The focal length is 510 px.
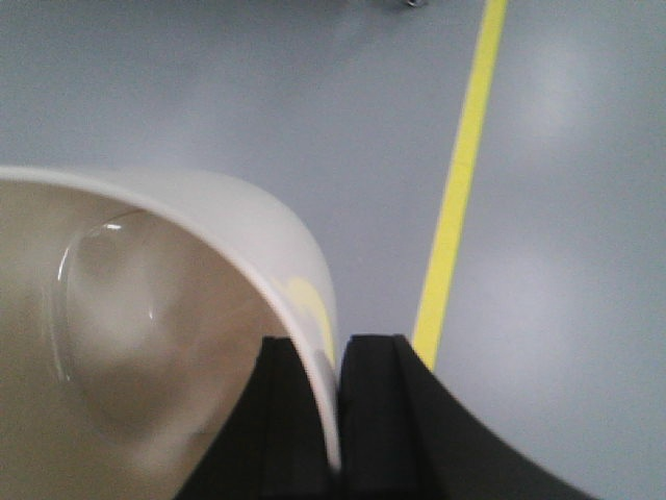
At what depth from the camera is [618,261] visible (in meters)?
1.37

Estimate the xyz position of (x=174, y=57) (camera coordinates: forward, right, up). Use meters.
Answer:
(1.264, -0.385, 0.428)

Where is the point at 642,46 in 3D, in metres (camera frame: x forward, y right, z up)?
(1.433, 0.857, 0.516)

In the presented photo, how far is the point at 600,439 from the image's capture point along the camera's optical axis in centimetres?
122.4

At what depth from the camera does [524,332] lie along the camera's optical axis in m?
1.36

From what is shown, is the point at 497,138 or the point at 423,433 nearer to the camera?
the point at 423,433

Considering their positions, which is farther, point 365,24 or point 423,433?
point 365,24

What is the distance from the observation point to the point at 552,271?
4.577 ft

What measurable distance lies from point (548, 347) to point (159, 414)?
1.33 meters

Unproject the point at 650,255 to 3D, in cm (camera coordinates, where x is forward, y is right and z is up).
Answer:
(138.4, 84.9, -6.1)

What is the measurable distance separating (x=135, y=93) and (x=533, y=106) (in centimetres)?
101.4

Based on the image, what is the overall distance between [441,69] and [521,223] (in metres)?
0.44

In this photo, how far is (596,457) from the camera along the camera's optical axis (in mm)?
1203

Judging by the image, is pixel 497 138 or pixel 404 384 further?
pixel 497 138

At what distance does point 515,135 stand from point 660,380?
28.00 inches

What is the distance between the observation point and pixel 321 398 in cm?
9.1

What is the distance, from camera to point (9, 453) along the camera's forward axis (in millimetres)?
167

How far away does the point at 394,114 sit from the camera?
4.080ft

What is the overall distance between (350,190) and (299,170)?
0.467ft

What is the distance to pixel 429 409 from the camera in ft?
0.29

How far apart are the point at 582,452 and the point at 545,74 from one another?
0.97 m
